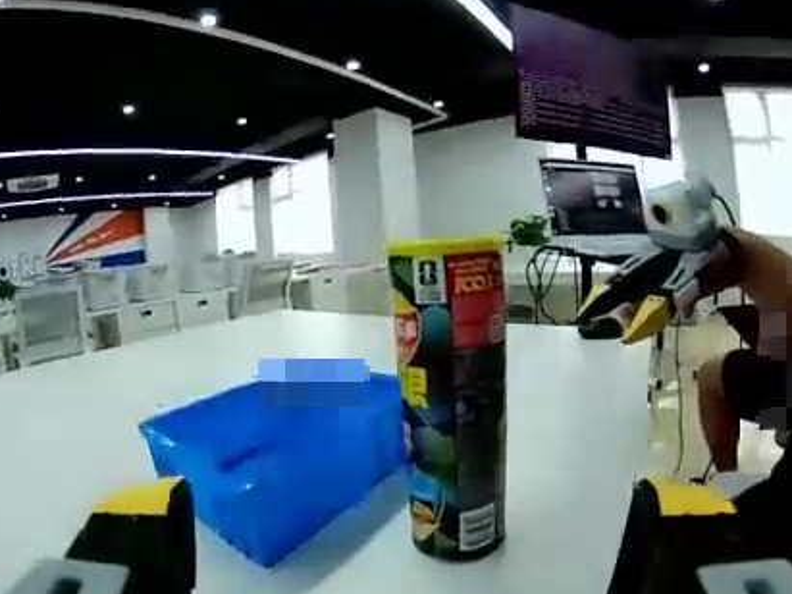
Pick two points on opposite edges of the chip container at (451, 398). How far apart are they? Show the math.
True span ≈ 5.8 cm
Edges: (403, 403), (505, 394)
Span in pixels = √((505 − 403)² + (403 − 394)²) = 102 px
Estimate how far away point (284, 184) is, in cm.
560.8
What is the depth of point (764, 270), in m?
0.34
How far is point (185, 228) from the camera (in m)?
5.67
